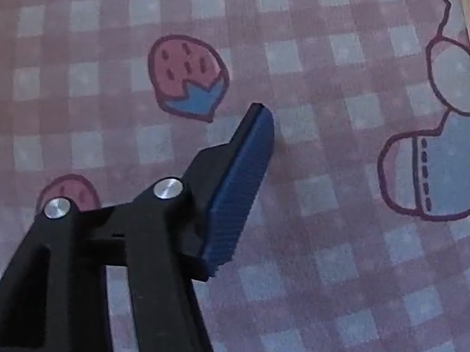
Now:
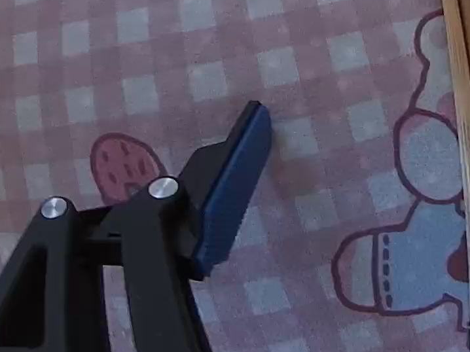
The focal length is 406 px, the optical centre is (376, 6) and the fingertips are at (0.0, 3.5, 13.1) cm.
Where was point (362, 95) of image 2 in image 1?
[399, 20]
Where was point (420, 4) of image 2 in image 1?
out of view
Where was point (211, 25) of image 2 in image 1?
out of view
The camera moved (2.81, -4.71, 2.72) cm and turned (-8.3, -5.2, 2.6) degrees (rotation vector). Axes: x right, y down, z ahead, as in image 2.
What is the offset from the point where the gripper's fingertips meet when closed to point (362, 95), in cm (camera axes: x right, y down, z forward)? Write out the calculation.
In image 1: (399, 20)
Lens distortion: small
Without the rotation = (399, 20) rotated by (8.3, 5.2, -2.6) degrees = (436, -41)
Disparity in y = -41 − 95 = -136 px
Pixels from centre = -41 − 6 = -47 px
Depth = (focal length × move down − pixels from centre × move ahead) / disparity = (406 × (-4.71) − (-47) × 2.72) / (-136) = (-1912.26 − (-127.84)) / (-136) = -1784.42 / (-136) = 13.1 cm
Right of the camera = (x − centre x) × depth / focal length = (362 − 376) × 13.1 / 406 = -0.5 cm
Down from the camera = (y − centre y) × depth / focal length = (95 − 6) × 13.1 / 406 = 2.9 cm
Offset = (right, down, depth) − fingertips = (-0.5, 2.9, 13.1) − (0.0, 3.5, 13.1) = (-0.5, -0.6, 0.0) cm
Between the fingers? yes
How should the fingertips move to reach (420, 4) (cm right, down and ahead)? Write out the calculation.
In image 1: out of view, so can't triangulate
Depth ≈ 14.7 cm
Right of the camera = (x − centre x) × depth / focal length = (420 − 376) × 14.7 / 406 = 1.6 cm
Down from the camera = (y − centre y) × depth / focal length = (4 − 6) × 14.7 / 406 = -0.1 cm
Offset = (right, down, depth) − fingertips = (1.6, -0.1, 14.7) − (0.0, 3.5, 13.1) = (1.6, -3.6, 1.6) cm
Between the fingers? no
